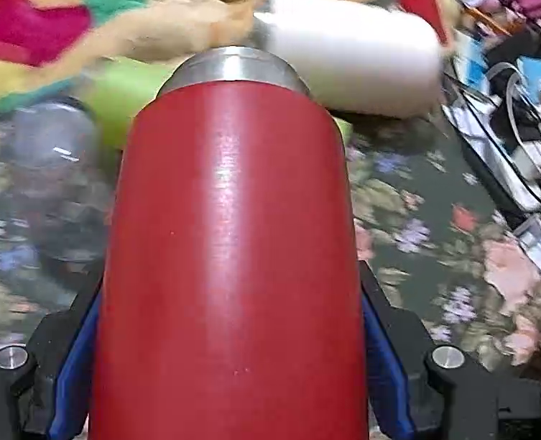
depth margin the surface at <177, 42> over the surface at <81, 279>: 0.257m
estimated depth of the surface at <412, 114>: 0.336m
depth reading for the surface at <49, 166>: 0.200m
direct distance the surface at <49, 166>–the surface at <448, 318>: 0.262m
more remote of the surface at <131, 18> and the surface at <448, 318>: the surface at <131, 18>
